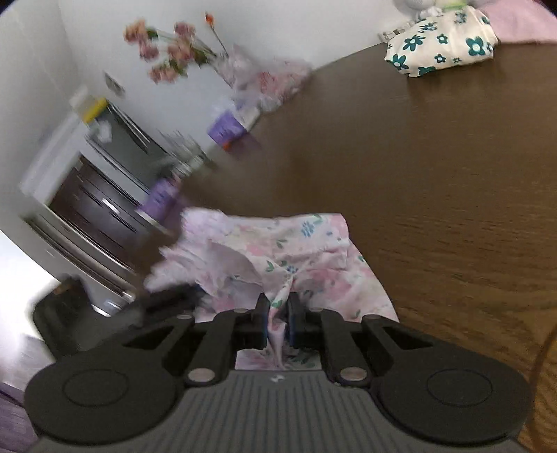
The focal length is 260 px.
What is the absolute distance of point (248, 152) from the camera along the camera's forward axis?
501 mm

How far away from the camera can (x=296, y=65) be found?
1.917 feet

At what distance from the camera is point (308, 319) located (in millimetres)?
95

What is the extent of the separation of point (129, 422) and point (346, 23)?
76.5 centimetres

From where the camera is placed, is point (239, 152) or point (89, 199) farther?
point (89, 199)

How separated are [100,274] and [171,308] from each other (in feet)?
11.453

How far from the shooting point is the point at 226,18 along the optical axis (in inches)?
24.71

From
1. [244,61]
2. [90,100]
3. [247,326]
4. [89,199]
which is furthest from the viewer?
[89,199]

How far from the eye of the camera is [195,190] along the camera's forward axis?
0.614 m

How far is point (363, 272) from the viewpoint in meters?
0.135

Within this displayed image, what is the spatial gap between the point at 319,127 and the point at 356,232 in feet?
0.737

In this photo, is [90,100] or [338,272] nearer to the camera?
[338,272]

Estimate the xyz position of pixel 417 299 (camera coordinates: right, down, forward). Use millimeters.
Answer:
(73, 34, 121)

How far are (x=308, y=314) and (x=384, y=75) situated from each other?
0.389 m

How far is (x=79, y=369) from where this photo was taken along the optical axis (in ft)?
0.149

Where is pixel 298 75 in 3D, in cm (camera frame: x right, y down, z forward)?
(4.8, -41.5, 57.8)

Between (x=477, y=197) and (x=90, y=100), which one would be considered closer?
(x=477, y=197)

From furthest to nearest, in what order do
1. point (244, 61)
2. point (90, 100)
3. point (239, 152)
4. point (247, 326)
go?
point (90, 100) > point (244, 61) > point (239, 152) > point (247, 326)

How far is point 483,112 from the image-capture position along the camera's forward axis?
0.152 metres

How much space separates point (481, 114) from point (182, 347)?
0.257m

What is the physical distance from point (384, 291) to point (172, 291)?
0.185 metres

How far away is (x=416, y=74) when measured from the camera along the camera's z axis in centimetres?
25.5

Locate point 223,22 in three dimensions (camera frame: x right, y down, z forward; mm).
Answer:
(-192, -728, 647)
